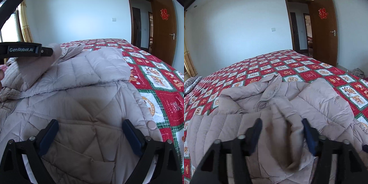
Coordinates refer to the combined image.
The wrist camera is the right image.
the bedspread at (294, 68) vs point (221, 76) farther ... Point (221, 76).
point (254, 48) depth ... 186.2 cm.
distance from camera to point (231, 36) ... 154.3 cm.
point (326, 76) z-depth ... 38.4 cm.
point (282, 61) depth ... 68.6 cm.
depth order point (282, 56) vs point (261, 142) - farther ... Point (282, 56).
